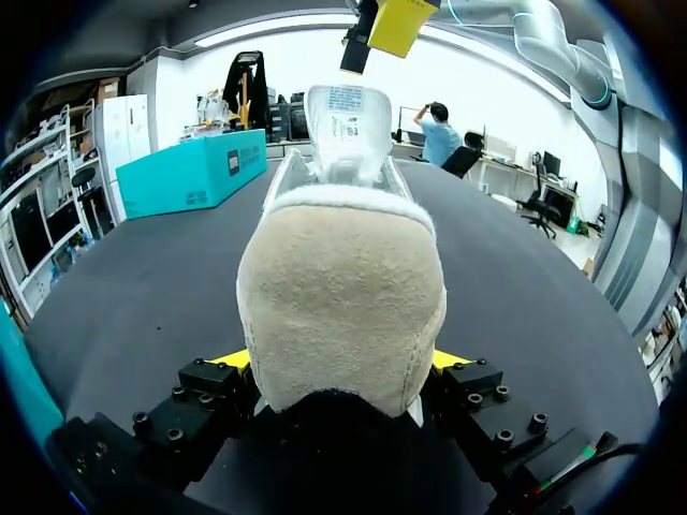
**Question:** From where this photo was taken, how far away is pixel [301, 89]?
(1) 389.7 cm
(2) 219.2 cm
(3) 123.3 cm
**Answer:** 2

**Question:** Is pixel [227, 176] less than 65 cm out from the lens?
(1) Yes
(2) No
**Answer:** 1

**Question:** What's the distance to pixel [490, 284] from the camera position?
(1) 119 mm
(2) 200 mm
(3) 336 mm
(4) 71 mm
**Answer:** 2

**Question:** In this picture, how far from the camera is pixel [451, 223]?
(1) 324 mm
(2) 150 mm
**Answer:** 1

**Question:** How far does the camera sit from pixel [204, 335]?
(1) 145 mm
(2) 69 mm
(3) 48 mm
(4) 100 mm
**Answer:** 1

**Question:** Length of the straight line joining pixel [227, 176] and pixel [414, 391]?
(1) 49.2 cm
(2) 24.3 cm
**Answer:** 1

